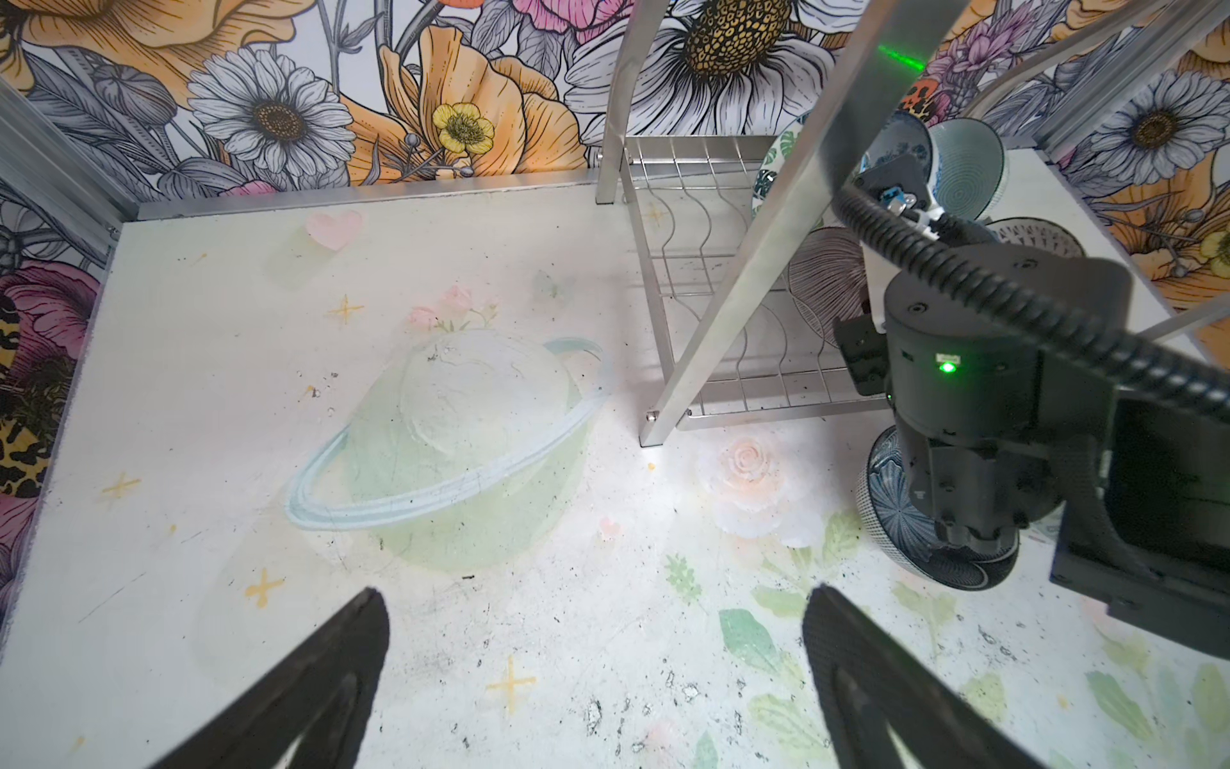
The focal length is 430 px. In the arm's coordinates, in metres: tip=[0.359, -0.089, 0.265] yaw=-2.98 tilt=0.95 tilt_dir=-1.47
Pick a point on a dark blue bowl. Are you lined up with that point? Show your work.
Dark blue bowl: pixel (892, 526)
Spot straight below the gripper: (566, 615)
Gap right in the picture ≈ 0.262 m
Gap up in the picture ≈ 0.057 m
Picture right, in the arm's axes = (cos(yaw), sin(yaw)) = (cos(-2.98), sin(-2.98)) = (-0.987, -0.161)
Picture up, in the arm's axes = (-sin(yaw), cos(yaw)) = (0.161, -0.987)
Move = gap right × picture right + gap up × picture up = 0.262 × (-0.987, -0.161) + 0.057 × (0.161, -0.987) = (-0.249, -0.098) m
Goal = tip + move = (0.359, -0.089) + (-0.249, -0.098) = (0.110, -0.187) m
Distance to move = √((-0.249)² + (-0.098)²) = 0.268 m
Lined up (within 0.02 m)? 0.268 ≥ 0.02, so no
